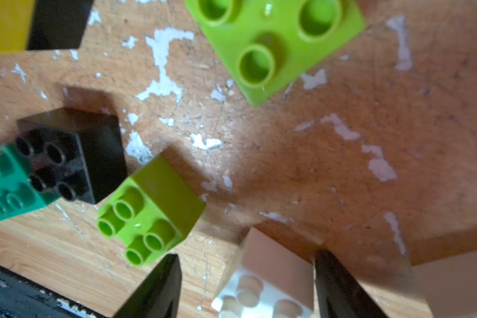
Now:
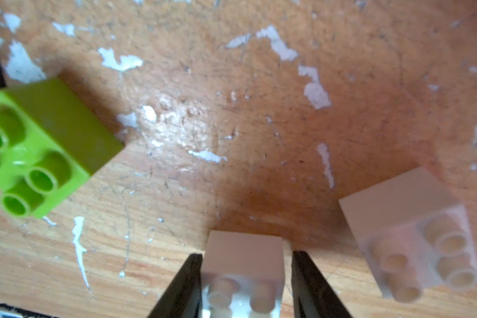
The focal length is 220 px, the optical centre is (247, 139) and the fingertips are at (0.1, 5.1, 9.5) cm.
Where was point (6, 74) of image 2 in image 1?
[126, 152]
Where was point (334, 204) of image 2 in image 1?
[406, 271]
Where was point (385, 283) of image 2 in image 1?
out of view
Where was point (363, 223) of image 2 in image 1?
[444, 301]
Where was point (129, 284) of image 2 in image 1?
[204, 317]
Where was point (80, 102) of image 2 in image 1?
[175, 173]
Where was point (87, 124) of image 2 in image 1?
[181, 191]
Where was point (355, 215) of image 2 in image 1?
[433, 288]
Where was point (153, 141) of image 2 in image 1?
[229, 203]
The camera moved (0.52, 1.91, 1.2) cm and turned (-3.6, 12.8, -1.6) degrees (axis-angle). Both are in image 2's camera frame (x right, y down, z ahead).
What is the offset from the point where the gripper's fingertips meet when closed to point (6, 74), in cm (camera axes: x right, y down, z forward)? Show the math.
Match in image 1: (126, 152)
Lens distortion: small
Without the rotation = (126, 152) rotated by (3.6, -12.8, 1.6) degrees = (52, 134)
Parallax in y = 134 − 74 = 60 px
Pixels from centre = 134 − 139 = -5 px
Depth = (focal length × move down − pixels from centre × move ahead) ÷ parallax = (220 × 1.91 − (-5) × 1.2) ÷ 60 = (420.2 − (-6)) ÷ 60 = 426.2 ÷ 60 = 7.1 cm
Right of the camera = (x − centre x) × depth ÷ focal length = (6 − 247) × 7.1 ÷ 220 = -7.8 cm
Down from the camera = (y − centre y) × depth ÷ focal length = (74 − 139) × 7.1 ÷ 220 = -2.1 cm
Offset = (right, down, depth) − fingertips = (-7.8, -2.1, 7.1) − (0.1, 5.1, 9.5) = (-7.9, -7.2, -2.4) cm
Between the fingers? no
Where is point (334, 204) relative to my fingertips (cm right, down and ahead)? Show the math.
Match in image 1: (406, 271)
Lens distortion: small, but non-square pixels can throw off triangulation
Depth by eye ≈ 8.9 cm
Right of the camera = (x − centre x) × depth ÷ focal length = (334 − 247) × 8.9 ÷ 220 = 3.5 cm
Down from the camera = (y − centre y) × depth ÷ focal length = (204 − 139) × 8.9 ÷ 220 = 2.6 cm
Offset = (right, down, depth) − fingertips = (3.5, 2.6, 8.9) − (0.1, 5.1, 9.5) = (3.4, -2.5, -0.6) cm
Between the fingers? no
